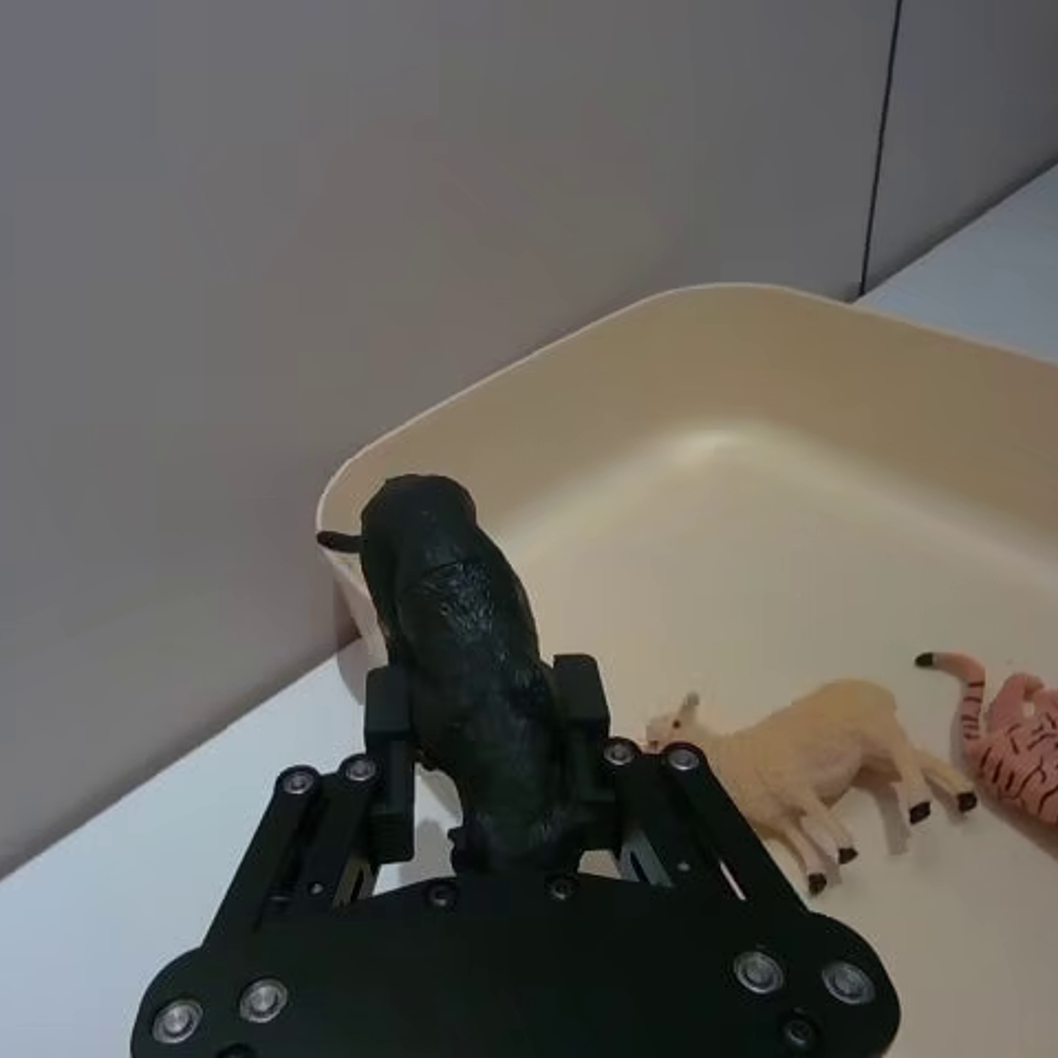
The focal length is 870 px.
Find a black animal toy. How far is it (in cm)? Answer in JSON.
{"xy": [457, 627], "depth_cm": 16.6}
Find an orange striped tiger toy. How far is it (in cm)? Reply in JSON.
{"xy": [1056, 748], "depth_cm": 25.5}
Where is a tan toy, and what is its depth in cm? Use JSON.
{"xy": [827, 748], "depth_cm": 26.5}
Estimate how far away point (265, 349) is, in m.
0.295
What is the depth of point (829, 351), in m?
0.381
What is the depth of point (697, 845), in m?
0.141
